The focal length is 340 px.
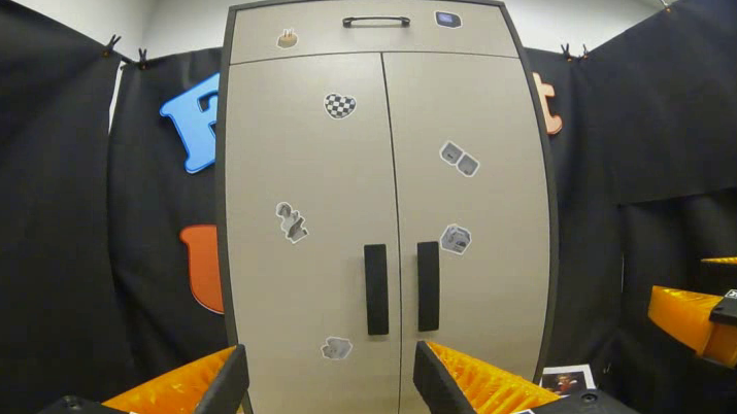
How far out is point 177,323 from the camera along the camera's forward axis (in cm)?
83.6

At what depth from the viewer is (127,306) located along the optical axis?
800mm

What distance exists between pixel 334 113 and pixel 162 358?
100.8 centimetres

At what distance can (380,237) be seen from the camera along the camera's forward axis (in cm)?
46.8

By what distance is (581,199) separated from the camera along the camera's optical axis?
77.4 cm

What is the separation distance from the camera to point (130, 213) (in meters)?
0.828

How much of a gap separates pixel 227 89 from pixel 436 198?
1.236ft

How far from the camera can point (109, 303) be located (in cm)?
70.9

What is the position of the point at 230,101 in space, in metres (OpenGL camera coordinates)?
(-0.210, 0.187, -0.454)

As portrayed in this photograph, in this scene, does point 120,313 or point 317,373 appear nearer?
point 317,373

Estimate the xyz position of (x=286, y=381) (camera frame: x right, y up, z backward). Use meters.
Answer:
(-0.125, -0.320, -0.450)

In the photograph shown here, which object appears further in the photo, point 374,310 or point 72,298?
point 72,298

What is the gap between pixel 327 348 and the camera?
456 mm

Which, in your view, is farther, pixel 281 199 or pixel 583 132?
pixel 583 132

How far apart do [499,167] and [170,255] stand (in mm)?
905

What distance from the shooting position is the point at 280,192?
455 millimetres

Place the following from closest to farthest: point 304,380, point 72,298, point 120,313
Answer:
1. point 304,380
2. point 72,298
3. point 120,313

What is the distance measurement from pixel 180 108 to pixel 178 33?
82.4cm

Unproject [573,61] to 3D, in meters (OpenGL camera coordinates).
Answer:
(0.696, 0.539, -0.841)

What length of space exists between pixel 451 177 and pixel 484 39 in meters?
0.299

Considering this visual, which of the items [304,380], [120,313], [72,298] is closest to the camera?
[304,380]

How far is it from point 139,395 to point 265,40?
1.853 feet

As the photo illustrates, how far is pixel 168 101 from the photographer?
87.9 centimetres
